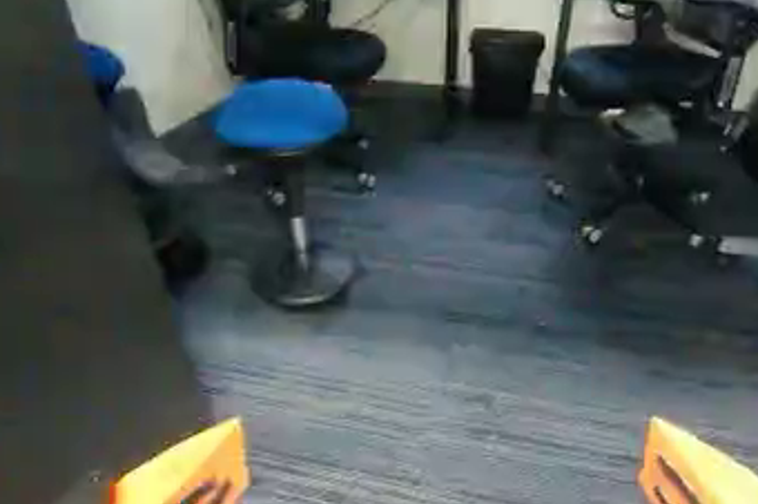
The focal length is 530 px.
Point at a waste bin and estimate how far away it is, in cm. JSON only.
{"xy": [504, 54], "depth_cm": 260.4}
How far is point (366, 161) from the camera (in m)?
2.356
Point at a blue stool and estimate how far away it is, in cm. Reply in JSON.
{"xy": [275, 121], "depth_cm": 125.5}
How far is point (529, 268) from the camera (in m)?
1.742
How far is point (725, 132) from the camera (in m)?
2.695
